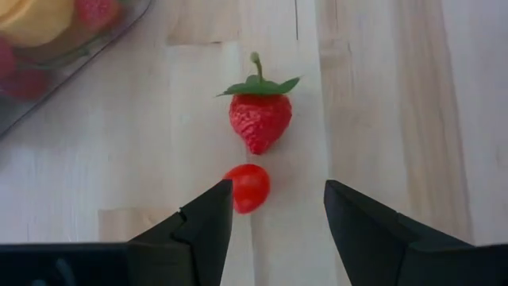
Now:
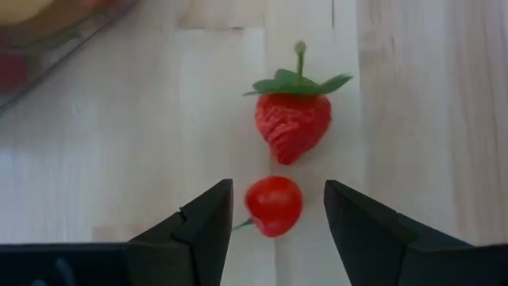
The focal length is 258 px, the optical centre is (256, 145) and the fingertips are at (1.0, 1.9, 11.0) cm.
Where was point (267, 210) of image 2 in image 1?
[240, 191]
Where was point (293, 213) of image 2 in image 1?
[262, 193]
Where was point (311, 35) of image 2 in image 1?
[278, 45]
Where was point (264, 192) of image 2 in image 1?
[238, 177]
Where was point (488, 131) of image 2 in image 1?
[435, 125]
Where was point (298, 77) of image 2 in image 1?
[259, 80]
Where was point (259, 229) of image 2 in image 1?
[234, 208]
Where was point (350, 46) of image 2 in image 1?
[312, 53]
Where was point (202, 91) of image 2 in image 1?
[187, 95]
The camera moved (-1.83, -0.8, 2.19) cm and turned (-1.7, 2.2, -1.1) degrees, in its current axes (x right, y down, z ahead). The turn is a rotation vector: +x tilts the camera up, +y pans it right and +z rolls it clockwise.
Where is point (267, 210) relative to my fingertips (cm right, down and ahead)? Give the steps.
Same point in image 1: (240, 191)
Lens distortion: small
Corrected for the turn = (240, 191) rotated by (1.7, -2.2, 1.1) degrees = (229, 183)
Disparity in x = 229 − 267 = -38 px
Pixels from centre = 229 − 256 = -27 px
Depth = (focal length × move right − pixels from centre × move ahead) / disparity = (258 × (-1.83) − (-27) × 2.19) / (-38) = (-472.14 − (-59.13)) / (-38) = -413.01 / (-38) = 10.9 cm
Right of the camera = (x − centre x) × depth / focal length = (267 − 256) × 10.9 / 258 = 0.5 cm
Down from the camera = (y − centre y) × depth / focal length = (210 − 145) × 10.9 / 258 = 2.7 cm
Offset = (right, down, depth) − fingertips = (0.5, 2.7, 10.9) − (1.0, 1.9, 11.0) = (-0.5, 0.8, -0.1) cm
Between the fingers? yes
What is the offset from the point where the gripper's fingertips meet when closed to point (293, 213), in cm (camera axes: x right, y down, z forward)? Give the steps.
Same point in image 1: (262, 193)
Lens distortion: small
Corrected for the turn = (262, 193) rotated by (1.7, -2.2, 1.1) degrees = (251, 185)
Disparity in x = 251 − 293 = -42 px
Pixels from centre = 251 − 256 = -5 px
Depth = (focal length × move right − pixels from centre × move ahead) / disparity = (258 × (-1.83) − (-5) × 2.19) / (-42) = (-472.14 − (-10.95)) / (-42) = -461.19 / (-42) = 11.0 cm
Right of the camera = (x − centre x) × depth / focal length = (293 − 256) × 11.0 / 258 = 1.6 cm
Down from the camera = (y − centre y) × depth / focal length = (213 − 145) × 11.0 / 258 = 2.9 cm
Offset = (right, down, depth) − fingertips = (1.6, 2.9, 11.0) − (1.0, 1.9, 11.0) = (0.6, 1.0, 0.0) cm
Between the fingers? yes
